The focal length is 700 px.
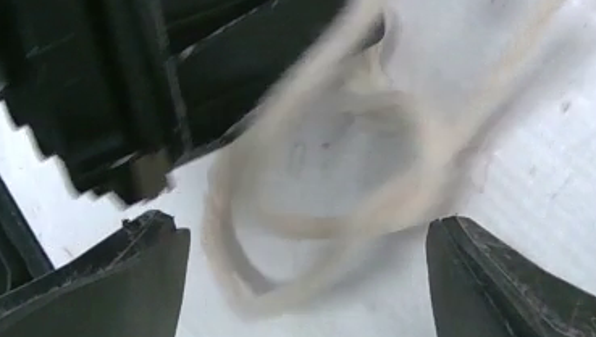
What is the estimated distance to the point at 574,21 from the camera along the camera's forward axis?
0.182m

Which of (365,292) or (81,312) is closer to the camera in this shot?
(81,312)

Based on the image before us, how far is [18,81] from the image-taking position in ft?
0.436

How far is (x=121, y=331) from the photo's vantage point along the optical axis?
10.6cm

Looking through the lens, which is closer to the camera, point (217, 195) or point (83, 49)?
point (83, 49)

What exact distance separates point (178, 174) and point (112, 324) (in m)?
0.155

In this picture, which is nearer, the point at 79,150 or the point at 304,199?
the point at 79,150

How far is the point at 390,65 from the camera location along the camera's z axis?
211 millimetres

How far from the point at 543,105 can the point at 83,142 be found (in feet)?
0.390

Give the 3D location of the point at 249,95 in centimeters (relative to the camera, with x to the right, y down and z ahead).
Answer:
(-1.2, -1.8, 17.5)

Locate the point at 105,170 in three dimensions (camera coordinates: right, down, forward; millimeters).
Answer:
(-36, 0, 132)

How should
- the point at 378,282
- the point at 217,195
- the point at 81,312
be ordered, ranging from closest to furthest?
the point at 81,312
the point at 378,282
the point at 217,195

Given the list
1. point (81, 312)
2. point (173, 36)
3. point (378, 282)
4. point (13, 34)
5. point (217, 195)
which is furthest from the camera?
point (217, 195)

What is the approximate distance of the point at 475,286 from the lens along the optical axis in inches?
4.29

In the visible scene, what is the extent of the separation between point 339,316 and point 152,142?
96mm

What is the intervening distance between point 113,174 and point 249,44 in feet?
0.184

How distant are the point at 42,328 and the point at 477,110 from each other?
5.54 inches

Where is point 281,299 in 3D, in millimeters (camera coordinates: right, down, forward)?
(-5, 41, 225)

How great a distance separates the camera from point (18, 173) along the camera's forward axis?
306mm

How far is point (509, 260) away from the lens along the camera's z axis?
0.369ft

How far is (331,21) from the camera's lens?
18.9 cm

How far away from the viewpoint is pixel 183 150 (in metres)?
0.153

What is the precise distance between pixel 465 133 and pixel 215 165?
9.0 cm
